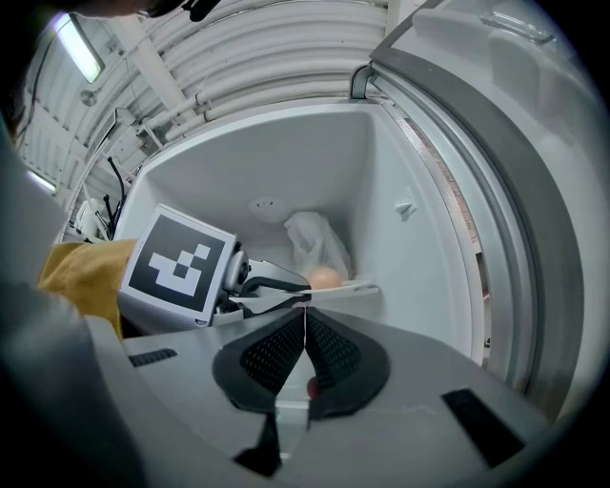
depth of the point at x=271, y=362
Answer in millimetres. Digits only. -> 63
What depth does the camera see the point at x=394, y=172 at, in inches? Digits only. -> 5.8
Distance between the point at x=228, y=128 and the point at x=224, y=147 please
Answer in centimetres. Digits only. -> 2.9
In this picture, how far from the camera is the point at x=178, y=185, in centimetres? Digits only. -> 22.8
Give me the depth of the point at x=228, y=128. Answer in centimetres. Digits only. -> 16.3
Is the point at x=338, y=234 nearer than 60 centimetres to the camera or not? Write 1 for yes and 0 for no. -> 1
